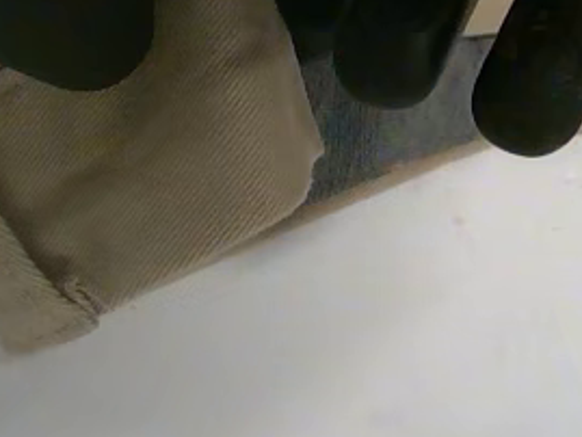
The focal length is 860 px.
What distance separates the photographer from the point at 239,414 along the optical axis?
167 mm

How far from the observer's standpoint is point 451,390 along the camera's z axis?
19.7 centimetres

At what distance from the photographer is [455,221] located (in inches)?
8.10

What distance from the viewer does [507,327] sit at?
210 millimetres

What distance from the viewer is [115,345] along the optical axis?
0.155 m

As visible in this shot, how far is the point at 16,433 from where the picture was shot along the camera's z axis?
0.472 feet

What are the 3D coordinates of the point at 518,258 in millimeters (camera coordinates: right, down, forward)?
(56, 10, 216)

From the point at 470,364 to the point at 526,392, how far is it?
1.9cm

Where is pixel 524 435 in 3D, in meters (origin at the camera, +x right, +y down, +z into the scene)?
(0.055, 0.051, 0.207)

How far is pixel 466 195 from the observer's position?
20.9cm

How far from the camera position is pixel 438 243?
0.202 metres

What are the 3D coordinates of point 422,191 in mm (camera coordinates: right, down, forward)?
(31, -7, 201)

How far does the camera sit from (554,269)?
22.3 cm
